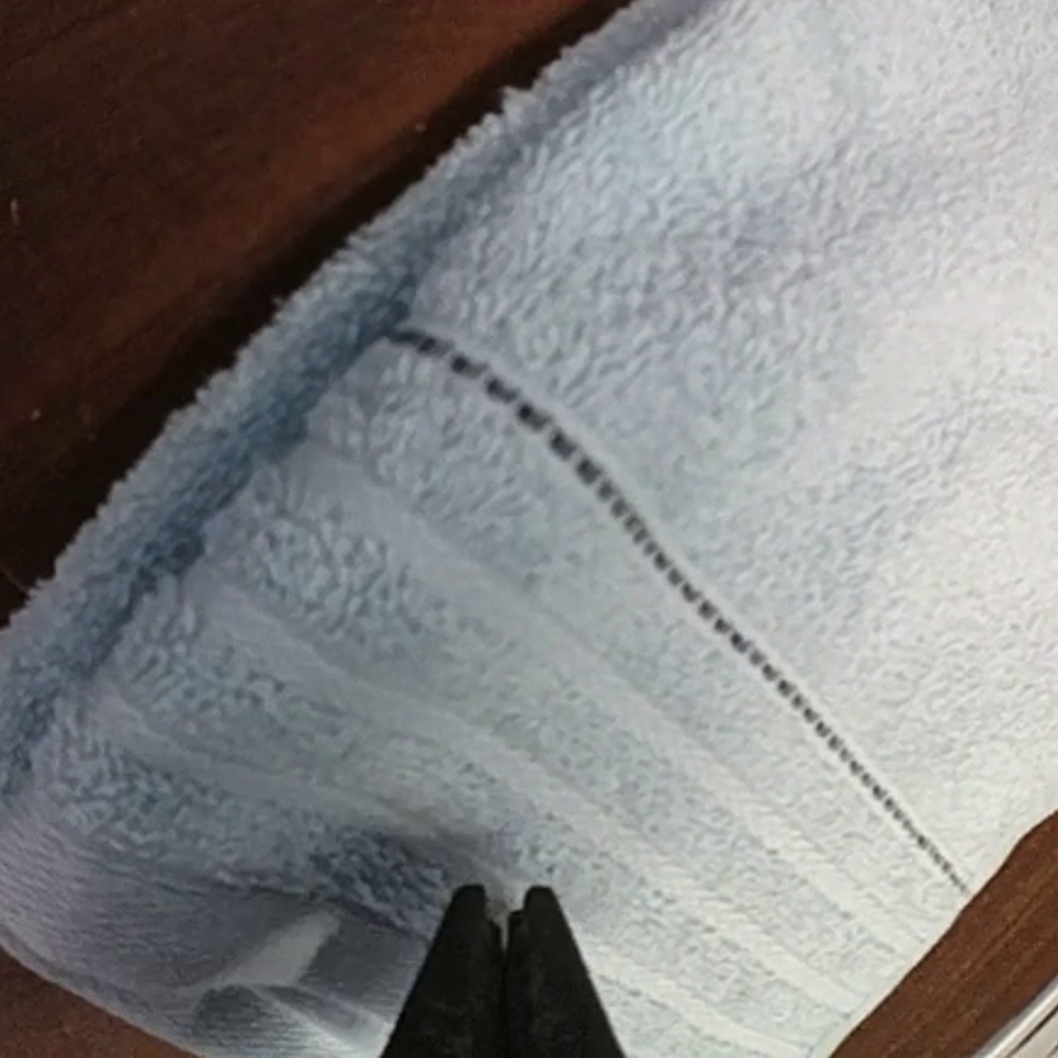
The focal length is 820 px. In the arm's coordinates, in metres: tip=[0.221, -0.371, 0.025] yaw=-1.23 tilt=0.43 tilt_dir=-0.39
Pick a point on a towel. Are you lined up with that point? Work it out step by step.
Towel: at (704, 524)
Where the gripper would land: (496, 909)
Error right in the picture ≈ 0.027 m
Error up in the picture ≈ 0.049 m
Picture right, in the arm's axes = (cos(yaw), sin(yaw)) = (cos(-1.23), sin(-1.23)) = (0.334, -0.942)
Picture up, in the arm's axes = (-sin(yaw), cos(yaw)) = (0.942, 0.334)
Move = error right * picture right + error up * picture up = 0.027 * (0.334, -0.942) + 0.049 * (0.942, 0.334) = (0.055, -0.009) m
Goal = tip + move = (0.221, -0.371) + (0.055, -0.009) = (0.276, -0.380) m
Length of the move = sqrt(0.055^2 + (-0.009)^2) = 0.056 m
Lined up (within 0.02 m)? 0.056 >= 0.02, so no
